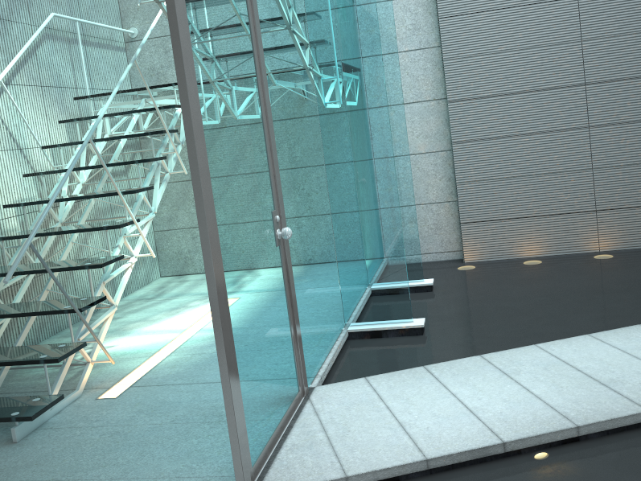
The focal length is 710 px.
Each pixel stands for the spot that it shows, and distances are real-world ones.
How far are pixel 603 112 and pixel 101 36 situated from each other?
12.7ft

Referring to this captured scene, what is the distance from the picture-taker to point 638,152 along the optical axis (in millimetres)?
5099

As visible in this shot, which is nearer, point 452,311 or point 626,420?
point 626,420

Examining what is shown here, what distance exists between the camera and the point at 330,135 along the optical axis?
3813 millimetres

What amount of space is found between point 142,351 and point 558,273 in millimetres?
2733

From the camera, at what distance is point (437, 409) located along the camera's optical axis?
2725 mm

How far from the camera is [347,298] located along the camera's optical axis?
3.96 metres

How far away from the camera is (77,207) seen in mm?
5048

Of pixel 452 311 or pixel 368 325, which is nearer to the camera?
pixel 368 325

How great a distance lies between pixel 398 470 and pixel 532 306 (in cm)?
207

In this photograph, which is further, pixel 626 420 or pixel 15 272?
pixel 15 272

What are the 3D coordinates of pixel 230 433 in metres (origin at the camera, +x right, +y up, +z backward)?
(-0.28, -0.59, -2.22)

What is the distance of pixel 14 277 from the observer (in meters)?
4.03

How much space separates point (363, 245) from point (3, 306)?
187 centimetres

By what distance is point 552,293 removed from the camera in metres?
4.34

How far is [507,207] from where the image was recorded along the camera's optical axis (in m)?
5.37

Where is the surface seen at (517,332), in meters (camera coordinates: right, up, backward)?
(1.02, -0.47, -3.69)

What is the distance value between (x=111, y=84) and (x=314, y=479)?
4.24 meters

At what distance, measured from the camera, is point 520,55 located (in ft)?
16.9

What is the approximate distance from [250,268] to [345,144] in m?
1.49

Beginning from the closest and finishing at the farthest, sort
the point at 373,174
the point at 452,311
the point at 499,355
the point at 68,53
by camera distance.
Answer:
1. the point at 499,355
2. the point at 373,174
3. the point at 452,311
4. the point at 68,53

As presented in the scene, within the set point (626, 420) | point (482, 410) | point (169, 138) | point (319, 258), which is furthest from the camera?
point (169, 138)

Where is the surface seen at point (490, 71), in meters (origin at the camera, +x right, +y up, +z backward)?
(1.26, 1.25, -5.21)
